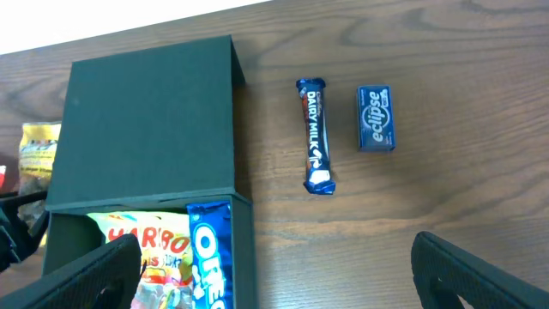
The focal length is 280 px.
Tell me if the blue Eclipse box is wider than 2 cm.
Yes.

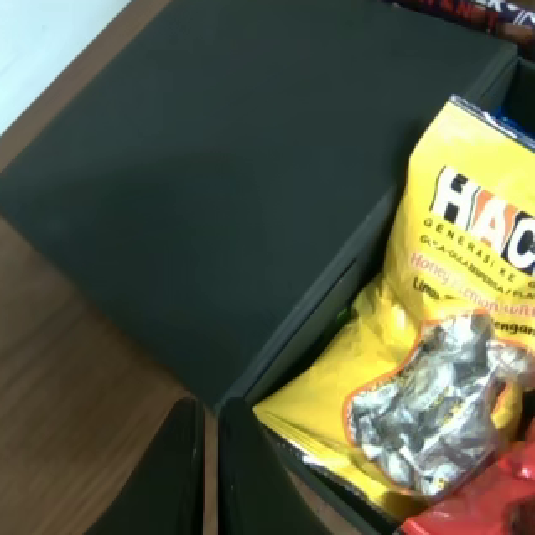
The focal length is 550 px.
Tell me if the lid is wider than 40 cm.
No.

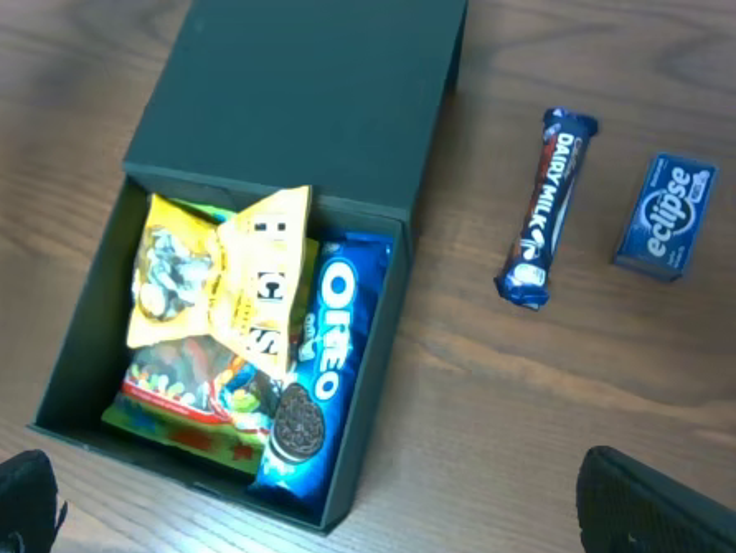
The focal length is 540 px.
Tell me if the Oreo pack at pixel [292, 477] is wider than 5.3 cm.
No.

